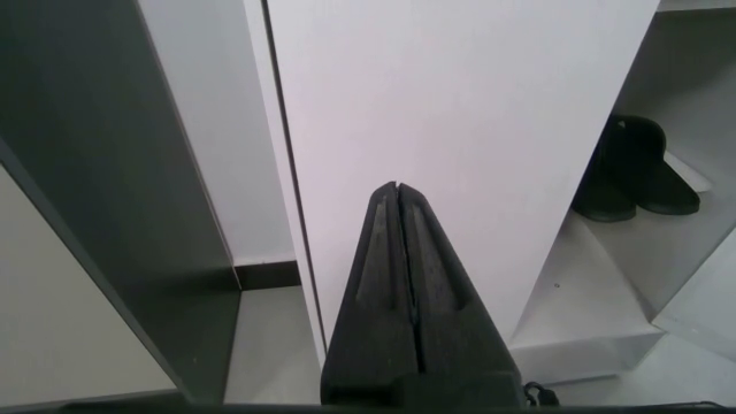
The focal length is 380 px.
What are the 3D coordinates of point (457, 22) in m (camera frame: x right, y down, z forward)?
(0.049, -0.104, 0.205)

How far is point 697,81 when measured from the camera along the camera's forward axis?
416 millimetres

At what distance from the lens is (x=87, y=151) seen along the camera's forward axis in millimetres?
302

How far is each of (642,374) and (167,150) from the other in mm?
725

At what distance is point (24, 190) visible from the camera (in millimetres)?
244

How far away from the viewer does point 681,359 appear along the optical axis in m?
0.52

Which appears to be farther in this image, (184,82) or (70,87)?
(184,82)

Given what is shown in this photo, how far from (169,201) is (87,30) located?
18.8 cm

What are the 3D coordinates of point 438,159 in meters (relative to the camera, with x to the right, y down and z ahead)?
(0.050, -0.038, 0.265)

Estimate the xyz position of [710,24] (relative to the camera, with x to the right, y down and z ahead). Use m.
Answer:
(0.364, -0.201, 0.400)

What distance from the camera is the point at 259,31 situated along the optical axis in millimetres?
194

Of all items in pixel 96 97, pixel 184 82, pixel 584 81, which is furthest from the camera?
pixel 184 82

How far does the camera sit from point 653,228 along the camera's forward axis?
48.7cm

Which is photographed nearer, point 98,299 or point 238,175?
point 98,299

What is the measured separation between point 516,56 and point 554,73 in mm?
30

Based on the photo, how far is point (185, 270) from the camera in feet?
1.54

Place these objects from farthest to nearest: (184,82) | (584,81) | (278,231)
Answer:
(278,231)
(184,82)
(584,81)

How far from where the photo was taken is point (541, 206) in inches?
12.31

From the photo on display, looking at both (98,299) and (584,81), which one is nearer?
(584,81)

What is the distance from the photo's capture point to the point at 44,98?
0.857 ft

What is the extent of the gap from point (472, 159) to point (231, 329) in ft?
1.71

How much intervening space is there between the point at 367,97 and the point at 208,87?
0.32 meters

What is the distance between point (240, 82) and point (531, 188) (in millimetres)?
356
